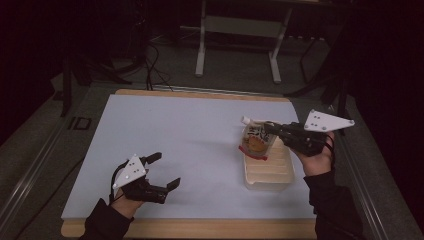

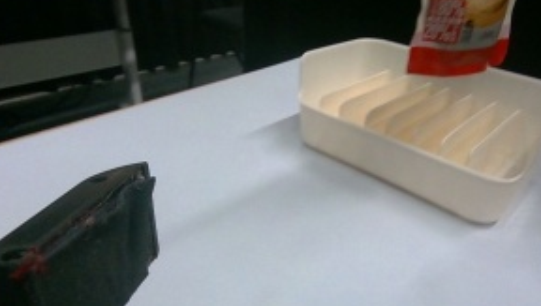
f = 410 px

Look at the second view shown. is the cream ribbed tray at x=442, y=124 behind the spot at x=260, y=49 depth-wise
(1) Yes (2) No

(2)

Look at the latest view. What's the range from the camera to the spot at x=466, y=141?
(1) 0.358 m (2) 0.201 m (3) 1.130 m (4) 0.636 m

(1)

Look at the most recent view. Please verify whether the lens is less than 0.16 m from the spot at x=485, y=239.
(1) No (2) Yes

(1)

